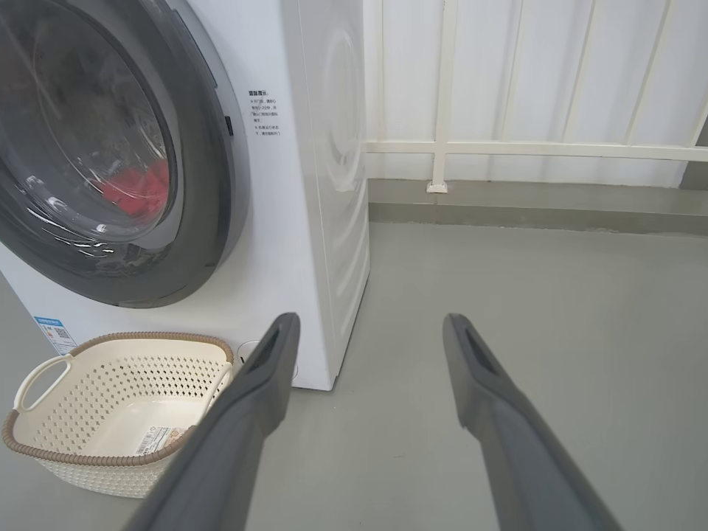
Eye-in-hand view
### Along the viewing direction, how far away is the spot at pixel (x=121, y=189)?
1. 99.8 cm 2. 33.7 cm 3. 58.0 cm 4. 19.6 cm
3.

### What's the distance to the spot at pixel (x=481, y=186) from the camera position?
1. 231.2 cm 2. 69.1 cm 3. 423.0 cm 4. 126.3 cm
4.

### distance camera the spot at pixel (x=377, y=341)
1. 135.3 cm 2. 74.4 cm 3. 40.9 cm
2.

### Compute the depth of the spot at pixel (x=18, y=259) in camera coordinates.
1. 17.6 cm 2. 58.7 cm 3. 32.1 cm 4. 9.6 cm
2.

### Is the spot at pixel (x=304, y=372) nearer than 110 cm to the camera or not?
1. Yes 2. No
1.

### Report the point-to-point distance between the spot at pixel (x=121, y=189) and the spot at pixel (x=96, y=226).
1. 7.2 cm 2. 27.6 cm 3. 3.7 cm 4. 14.1 cm
1.

